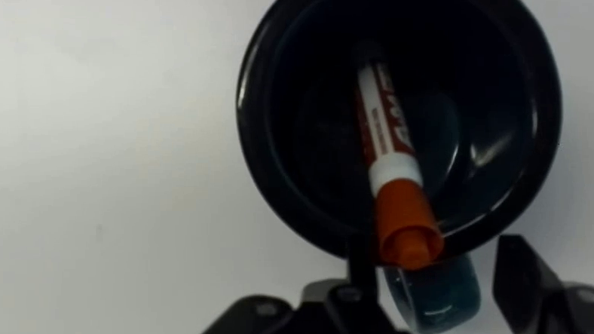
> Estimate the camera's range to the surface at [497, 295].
0.161 m
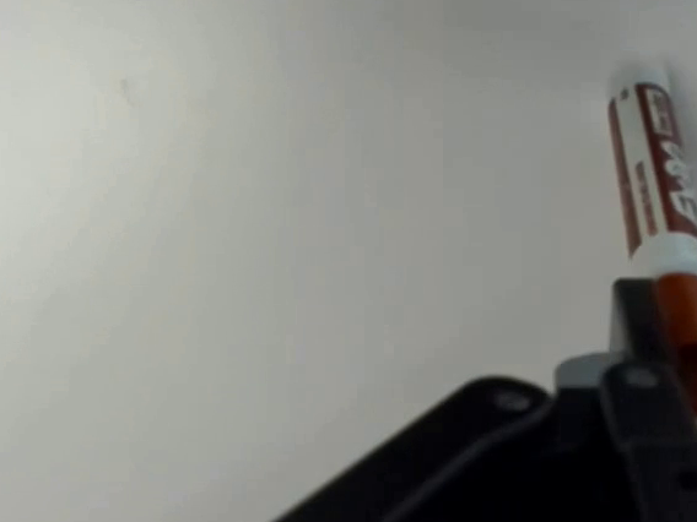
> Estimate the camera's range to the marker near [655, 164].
0.198 m
